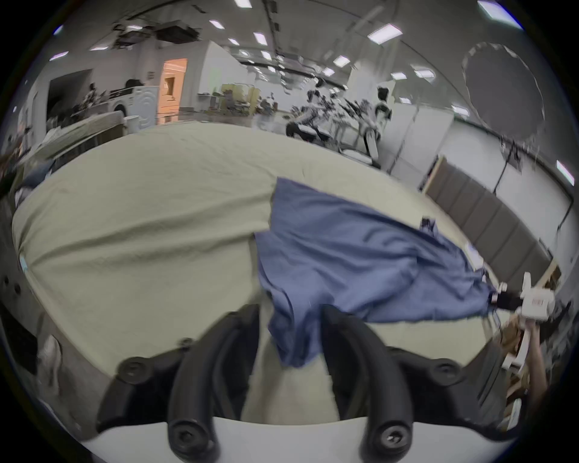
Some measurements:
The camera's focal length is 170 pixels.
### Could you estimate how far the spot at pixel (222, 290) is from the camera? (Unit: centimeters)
Approximately 15.3 cm.

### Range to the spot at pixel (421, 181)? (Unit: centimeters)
The depth is 223.0 cm.

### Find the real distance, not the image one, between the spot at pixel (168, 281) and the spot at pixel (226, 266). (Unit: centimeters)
6.5 cm

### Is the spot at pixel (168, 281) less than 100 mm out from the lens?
nope

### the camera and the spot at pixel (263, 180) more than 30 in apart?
nope

